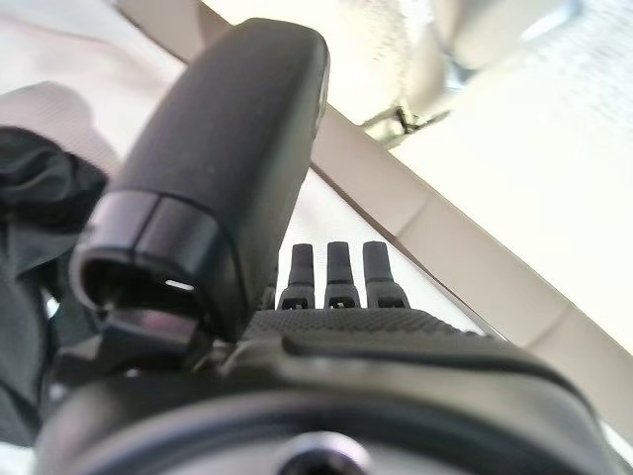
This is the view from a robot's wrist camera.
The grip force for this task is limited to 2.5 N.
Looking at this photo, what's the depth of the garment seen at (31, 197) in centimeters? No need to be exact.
about 21 cm

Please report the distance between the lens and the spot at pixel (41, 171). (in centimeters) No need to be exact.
about 22 cm

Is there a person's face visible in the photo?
No, there is not.

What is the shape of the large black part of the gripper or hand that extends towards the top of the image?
It is an elongated block with rounded edges and a rounded end.

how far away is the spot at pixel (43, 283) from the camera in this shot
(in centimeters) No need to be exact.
about 21 cm

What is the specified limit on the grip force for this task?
2.5 N

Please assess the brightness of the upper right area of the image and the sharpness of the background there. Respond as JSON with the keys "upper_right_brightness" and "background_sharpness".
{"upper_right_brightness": "very bright, overexposed", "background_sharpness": "blurry"}

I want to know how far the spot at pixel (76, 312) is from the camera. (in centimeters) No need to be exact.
about 22 cm

